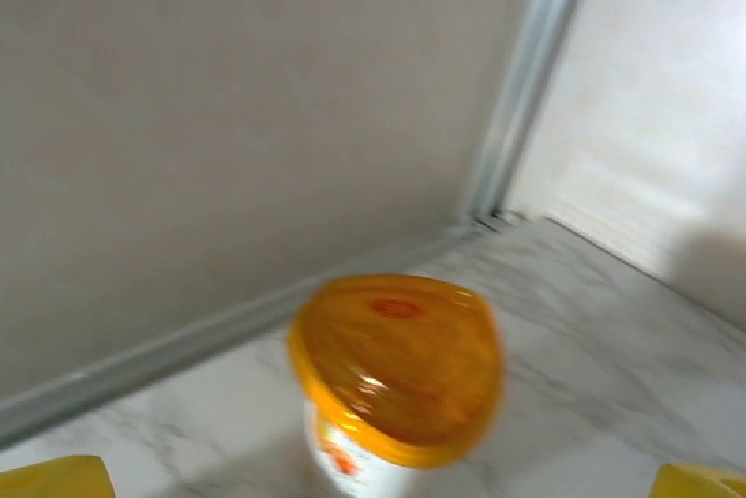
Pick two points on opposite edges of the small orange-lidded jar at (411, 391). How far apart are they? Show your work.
Physical size ≈ 9.2 cm
Endpoints: (304, 413), (504, 373)
Size in the image = sqrt((504 - 304)^2 + (413 - 373)^2) = 204 px
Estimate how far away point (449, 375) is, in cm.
22.3
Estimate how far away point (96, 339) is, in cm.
35.3
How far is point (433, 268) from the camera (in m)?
0.47
